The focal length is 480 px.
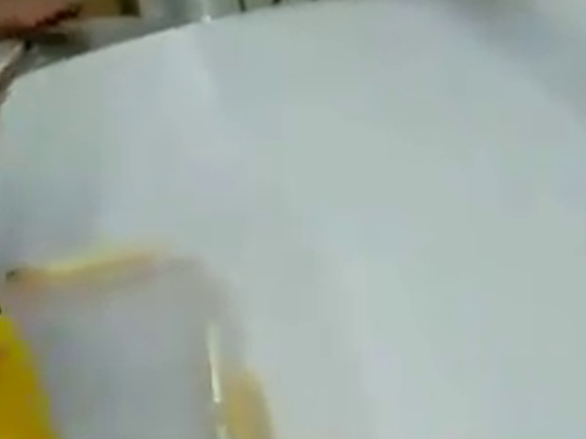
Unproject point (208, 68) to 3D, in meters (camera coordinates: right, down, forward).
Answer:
(-0.069, -0.132, 0.395)

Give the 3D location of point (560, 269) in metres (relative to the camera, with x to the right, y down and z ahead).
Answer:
(0.149, 0.023, 0.233)

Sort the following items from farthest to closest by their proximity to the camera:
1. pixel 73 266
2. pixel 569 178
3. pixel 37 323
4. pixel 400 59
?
pixel 400 59 → pixel 569 178 → pixel 73 266 → pixel 37 323

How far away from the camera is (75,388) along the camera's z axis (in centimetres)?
20.5

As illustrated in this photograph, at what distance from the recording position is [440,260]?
0.243m

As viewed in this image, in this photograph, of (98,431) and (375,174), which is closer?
(98,431)

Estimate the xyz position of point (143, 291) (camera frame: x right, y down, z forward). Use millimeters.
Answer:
(-79, 38, 242)

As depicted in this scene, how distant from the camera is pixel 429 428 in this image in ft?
0.606

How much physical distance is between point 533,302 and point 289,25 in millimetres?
339

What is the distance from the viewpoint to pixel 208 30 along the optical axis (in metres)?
0.451

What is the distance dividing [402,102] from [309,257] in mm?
157

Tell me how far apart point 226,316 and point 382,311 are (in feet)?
0.249

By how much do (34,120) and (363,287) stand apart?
0.322m

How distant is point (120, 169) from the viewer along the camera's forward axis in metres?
0.311

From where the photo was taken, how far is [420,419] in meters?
0.188

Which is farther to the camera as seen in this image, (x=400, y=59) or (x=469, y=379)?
(x=400, y=59)

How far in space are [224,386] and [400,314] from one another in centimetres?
9.0

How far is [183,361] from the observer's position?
0.213 m

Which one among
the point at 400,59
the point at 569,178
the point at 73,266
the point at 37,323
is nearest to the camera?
the point at 37,323

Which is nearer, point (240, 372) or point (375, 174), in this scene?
point (240, 372)

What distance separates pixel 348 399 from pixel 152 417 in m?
0.088

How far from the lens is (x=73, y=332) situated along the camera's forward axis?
0.742 feet

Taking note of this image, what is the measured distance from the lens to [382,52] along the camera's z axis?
39.1 cm
